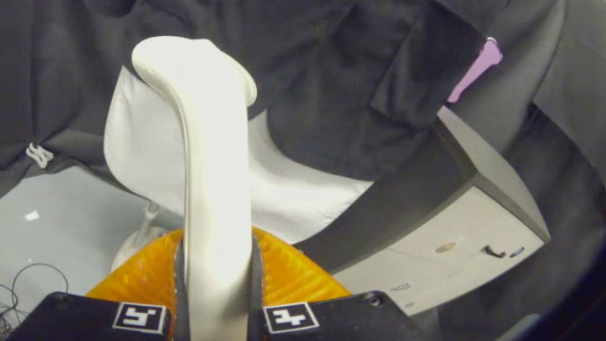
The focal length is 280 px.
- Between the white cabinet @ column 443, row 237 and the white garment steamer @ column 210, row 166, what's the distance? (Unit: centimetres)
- around 33.8 centimetres
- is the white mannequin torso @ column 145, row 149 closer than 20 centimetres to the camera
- no
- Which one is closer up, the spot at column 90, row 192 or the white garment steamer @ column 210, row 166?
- the white garment steamer @ column 210, row 166
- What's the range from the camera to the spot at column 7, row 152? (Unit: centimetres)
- around 60.4 centimetres
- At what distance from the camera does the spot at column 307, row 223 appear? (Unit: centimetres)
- around 37.8 centimetres
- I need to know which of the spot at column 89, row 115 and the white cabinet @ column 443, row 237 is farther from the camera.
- the spot at column 89, row 115
